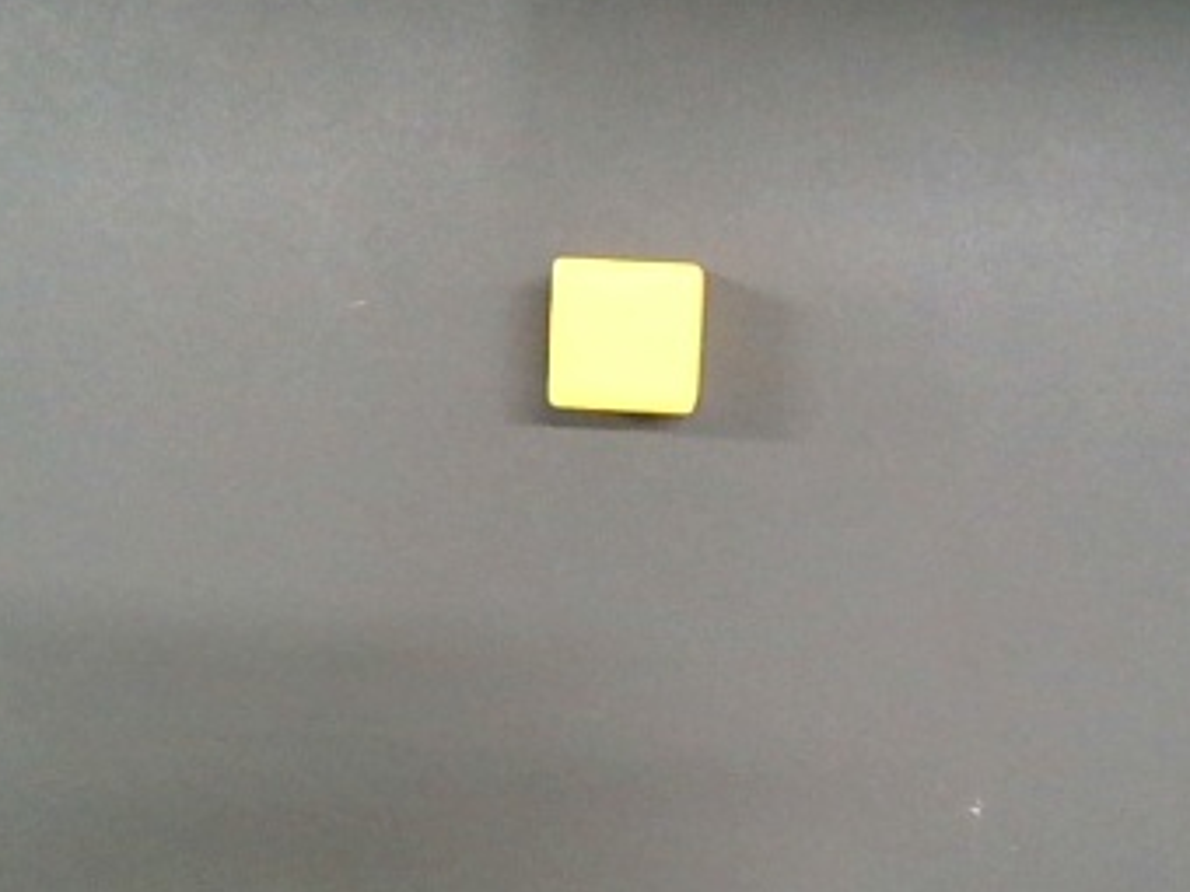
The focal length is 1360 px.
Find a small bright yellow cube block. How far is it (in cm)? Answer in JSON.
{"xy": [621, 316], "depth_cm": 46.3}
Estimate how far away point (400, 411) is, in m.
0.517
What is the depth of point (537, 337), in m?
0.510
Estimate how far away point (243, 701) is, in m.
0.542
